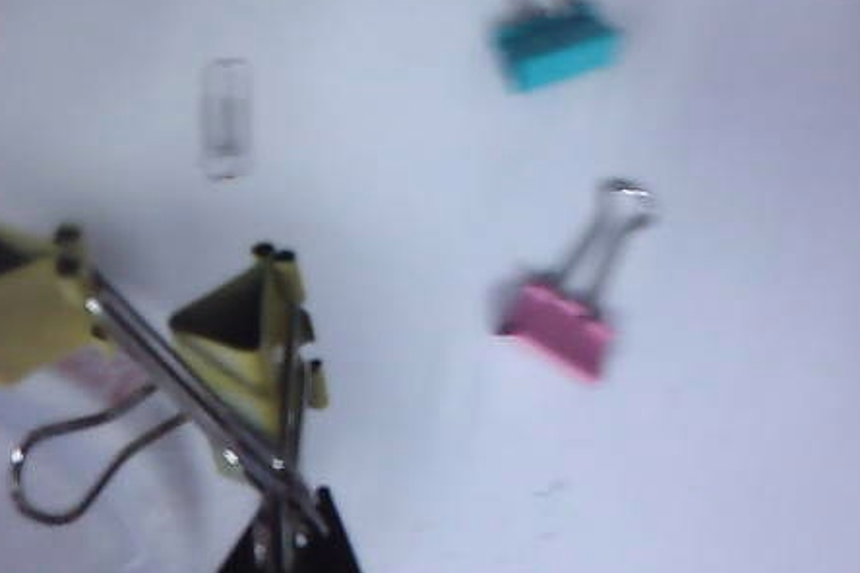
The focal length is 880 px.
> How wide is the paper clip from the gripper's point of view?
Edge to edge, the paper clip spans 12 millimeters.
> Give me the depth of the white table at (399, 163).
The scene depth at the white table is 215 millimeters.
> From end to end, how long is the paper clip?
In real life, the paper clip is about 28 millimeters long.
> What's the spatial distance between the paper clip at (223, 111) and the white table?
Between the paper clip and the white table, the distance is 44 millimeters.
